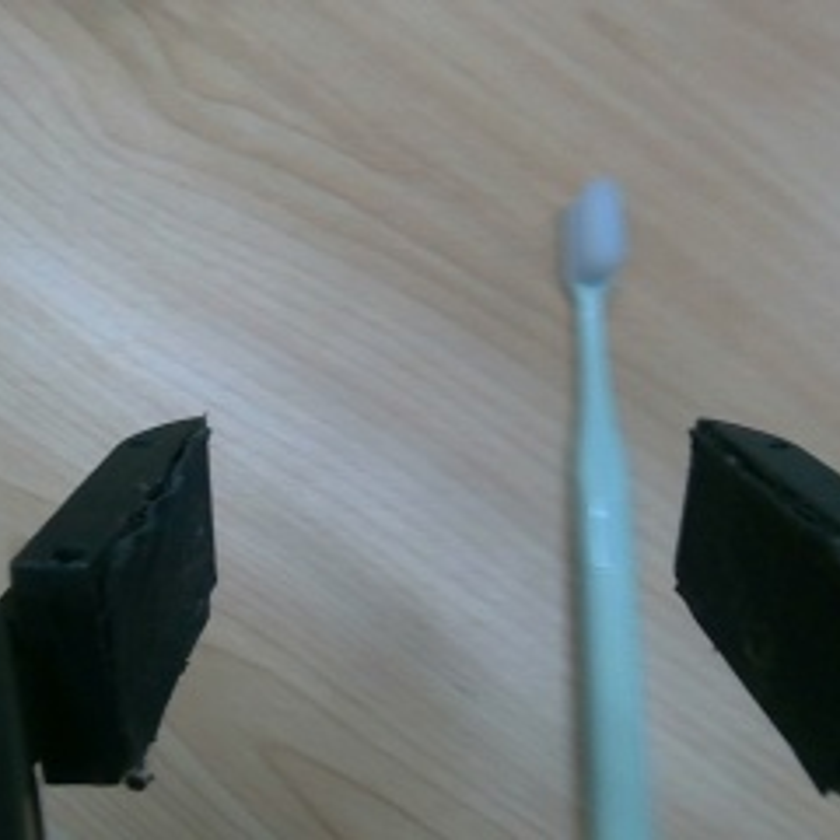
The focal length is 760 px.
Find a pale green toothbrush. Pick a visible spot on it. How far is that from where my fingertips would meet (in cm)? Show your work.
Where the fingertips would meet: pixel (443, 464), depth ~ 11.2 cm
Pale green toothbrush: pixel (603, 526), depth ~ 18.1 cm
Forward = object depth - fingertip depth = 18.1 - 11.2 = 6.9 cm
Right of the fingertips ~ 4.4 cm
Down from the fingertips ~ 1.9 cm
Total distance = sqrt(forward**2 + right**2 + down**2) = sqrt(6.9**2 + 4.4**2 + 1.9**2) = 8.4 cm
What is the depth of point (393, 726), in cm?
16.3
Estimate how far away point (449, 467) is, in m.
0.184
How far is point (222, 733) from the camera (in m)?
0.158
